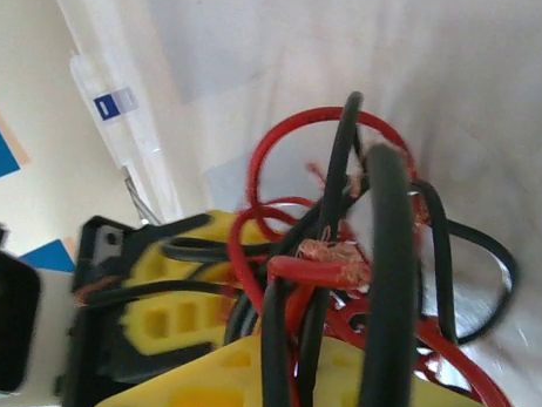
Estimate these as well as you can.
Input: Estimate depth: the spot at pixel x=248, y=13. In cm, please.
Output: around 17.4 cm
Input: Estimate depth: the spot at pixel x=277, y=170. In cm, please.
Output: around 21.5 cm
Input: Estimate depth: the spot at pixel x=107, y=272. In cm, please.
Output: around 17.4 cm
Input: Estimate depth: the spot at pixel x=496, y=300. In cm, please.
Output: around 12.6 cm
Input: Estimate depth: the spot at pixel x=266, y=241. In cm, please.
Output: around 15.0 cm
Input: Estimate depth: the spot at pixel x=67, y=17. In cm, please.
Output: around 53.6 cm
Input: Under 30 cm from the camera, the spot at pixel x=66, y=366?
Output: yes
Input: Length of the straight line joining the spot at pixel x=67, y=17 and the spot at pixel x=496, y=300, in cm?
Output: around 56.3 cm
